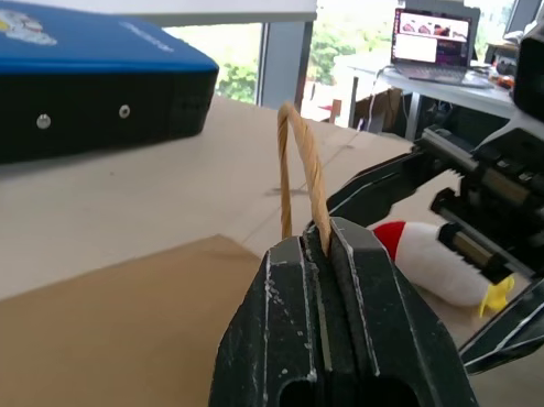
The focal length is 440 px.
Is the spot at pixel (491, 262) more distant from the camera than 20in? nope
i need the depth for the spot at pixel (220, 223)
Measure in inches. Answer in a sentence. The distance between the lens and the spot at pixel (220, 223) is 15in.
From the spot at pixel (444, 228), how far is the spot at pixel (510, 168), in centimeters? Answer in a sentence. The spot at pixel (444, 228) and the spot at pixel (510, 168) sit about 4cm from each other.
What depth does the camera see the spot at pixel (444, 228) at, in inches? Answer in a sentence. Looking through the camera, the spot at pixel (444, 228) is about 8in away.
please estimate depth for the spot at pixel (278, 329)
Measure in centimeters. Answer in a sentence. From the lens, the spot at pixel (278, 329) is about 6cm away.
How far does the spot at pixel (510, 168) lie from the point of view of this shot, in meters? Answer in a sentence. The range from the camera to the spot at pixel (510, 168) is 0.18m.
